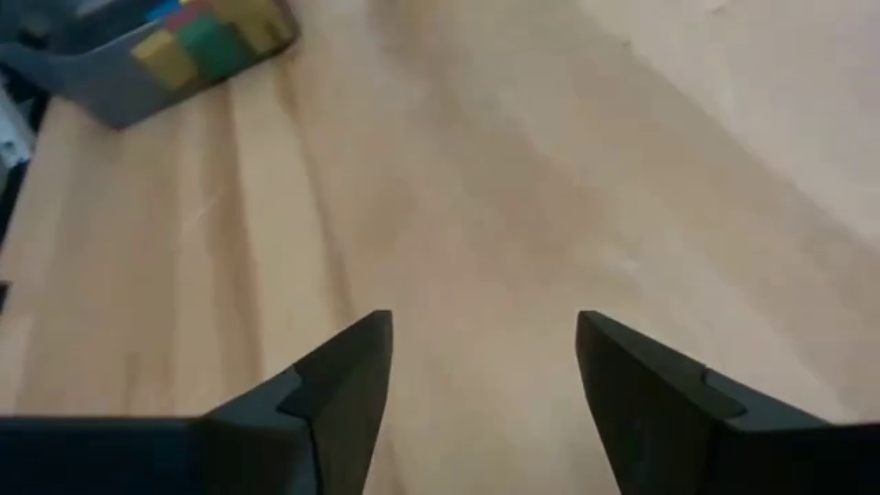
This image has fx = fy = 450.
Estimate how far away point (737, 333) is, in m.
0.155
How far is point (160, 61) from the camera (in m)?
0.327
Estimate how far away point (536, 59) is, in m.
0.260
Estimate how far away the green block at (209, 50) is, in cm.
34.7
